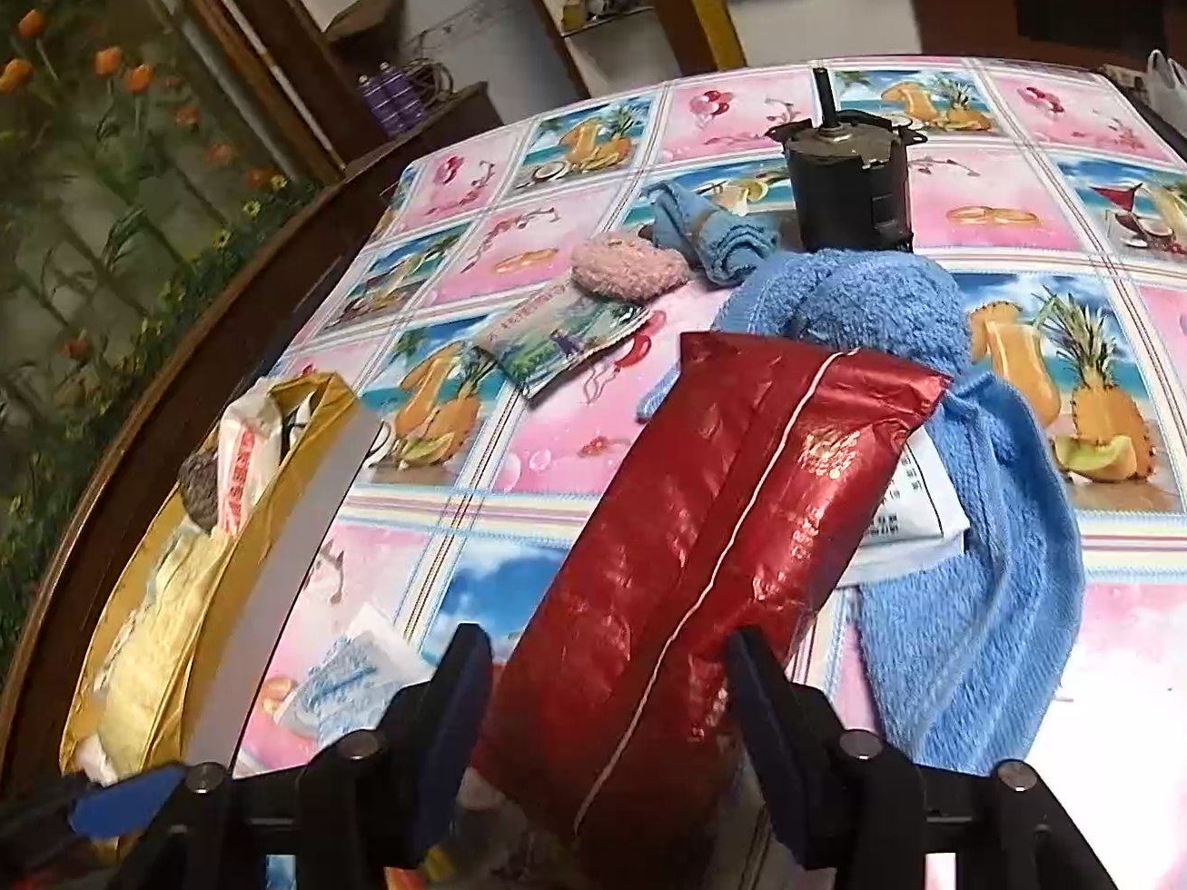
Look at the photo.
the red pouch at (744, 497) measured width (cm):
5.9
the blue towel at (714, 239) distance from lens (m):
0.231
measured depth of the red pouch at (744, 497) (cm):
13.0
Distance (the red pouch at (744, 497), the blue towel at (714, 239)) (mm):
154
